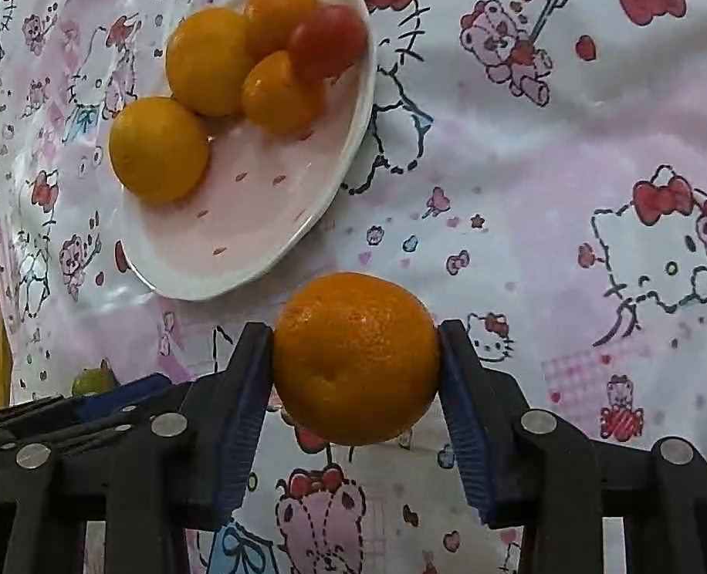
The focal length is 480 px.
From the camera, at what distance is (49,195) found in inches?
13.57

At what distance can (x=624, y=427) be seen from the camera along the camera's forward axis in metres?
0.130

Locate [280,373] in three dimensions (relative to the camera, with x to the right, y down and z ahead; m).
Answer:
(-0.018, 0.021, 0.114)

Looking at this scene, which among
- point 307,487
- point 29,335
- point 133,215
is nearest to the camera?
point 307,487

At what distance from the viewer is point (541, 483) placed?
0.069 meters

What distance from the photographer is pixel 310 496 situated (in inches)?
7.46

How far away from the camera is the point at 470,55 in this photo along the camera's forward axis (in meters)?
0.177

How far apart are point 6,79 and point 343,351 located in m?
0.569

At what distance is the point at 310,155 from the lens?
0.755 ft

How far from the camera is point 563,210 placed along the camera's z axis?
161mm

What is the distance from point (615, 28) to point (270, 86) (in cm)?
15.9

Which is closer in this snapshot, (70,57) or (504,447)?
(504,447)

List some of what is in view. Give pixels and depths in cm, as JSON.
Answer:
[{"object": "mandarin", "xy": [355, 358], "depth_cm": 10.7}, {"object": "plate", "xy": [249, 275], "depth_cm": 20.1}]

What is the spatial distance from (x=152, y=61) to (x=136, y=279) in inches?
6.74

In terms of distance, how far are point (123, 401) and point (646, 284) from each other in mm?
244

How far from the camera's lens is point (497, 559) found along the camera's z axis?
0.446 ft

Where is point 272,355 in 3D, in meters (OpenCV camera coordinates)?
(-0.020, 0.017, 0.116)

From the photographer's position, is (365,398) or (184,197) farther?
(184,197)
